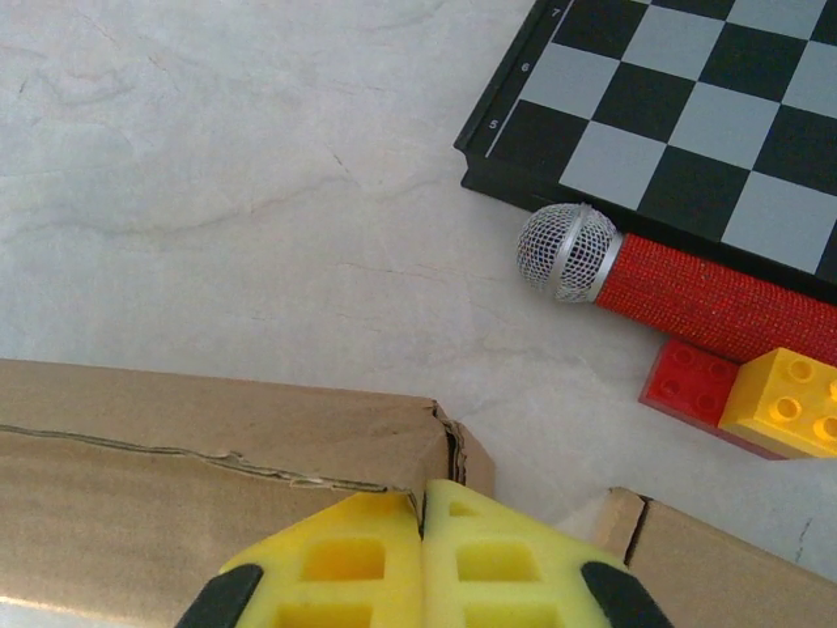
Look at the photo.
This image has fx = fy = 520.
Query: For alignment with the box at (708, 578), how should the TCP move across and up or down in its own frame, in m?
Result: right by 0.108 metres, down by 0.099 metres
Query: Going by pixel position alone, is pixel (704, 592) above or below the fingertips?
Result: below
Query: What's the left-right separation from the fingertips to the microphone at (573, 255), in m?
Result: right by 0.072 metres
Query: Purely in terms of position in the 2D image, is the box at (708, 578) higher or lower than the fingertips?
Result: lower
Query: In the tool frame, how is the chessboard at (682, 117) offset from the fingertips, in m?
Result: right by 0.133 metres, up by 0.049 metres, forward by 0.207 metres
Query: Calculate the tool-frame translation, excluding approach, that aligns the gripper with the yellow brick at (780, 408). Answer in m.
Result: right by 0.139 metres, down by 0.046 metres
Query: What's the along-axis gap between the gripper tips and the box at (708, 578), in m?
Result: approximately 0.059 metres
